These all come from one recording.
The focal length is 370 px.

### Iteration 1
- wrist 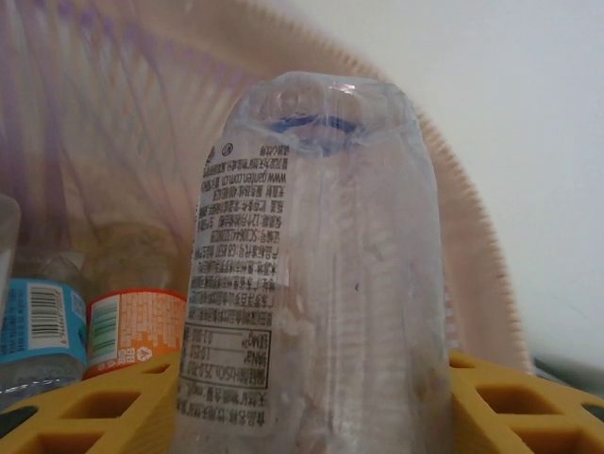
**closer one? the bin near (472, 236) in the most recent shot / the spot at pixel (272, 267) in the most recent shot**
The spot at pixel (272, 267) in the most recent shot


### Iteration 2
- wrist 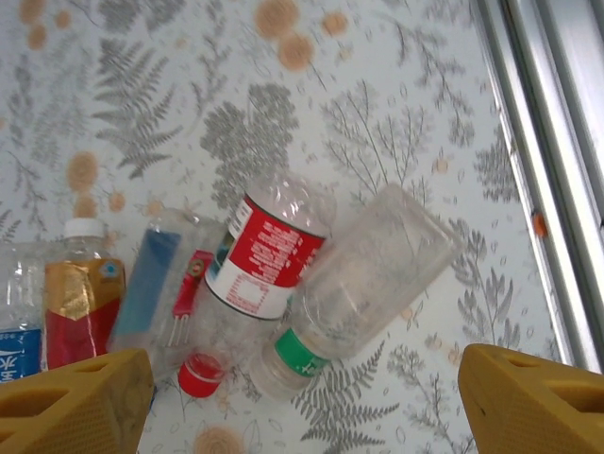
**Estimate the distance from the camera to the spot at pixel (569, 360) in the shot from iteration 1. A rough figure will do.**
642 millimetres

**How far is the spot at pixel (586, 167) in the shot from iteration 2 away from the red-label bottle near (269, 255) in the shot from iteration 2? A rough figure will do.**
211 millimetres

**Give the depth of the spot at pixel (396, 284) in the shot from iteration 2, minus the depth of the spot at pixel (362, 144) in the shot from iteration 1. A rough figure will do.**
168 millimetres

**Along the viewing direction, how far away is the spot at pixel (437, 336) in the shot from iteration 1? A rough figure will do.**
69 millimetres

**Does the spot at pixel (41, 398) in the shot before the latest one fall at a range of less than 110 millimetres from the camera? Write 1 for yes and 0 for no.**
1

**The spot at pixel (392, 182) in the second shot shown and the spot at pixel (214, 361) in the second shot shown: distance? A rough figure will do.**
187 millimetres

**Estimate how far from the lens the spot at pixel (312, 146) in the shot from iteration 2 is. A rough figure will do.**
296 millimetres

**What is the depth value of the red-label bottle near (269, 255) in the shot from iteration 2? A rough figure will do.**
228 millimetres

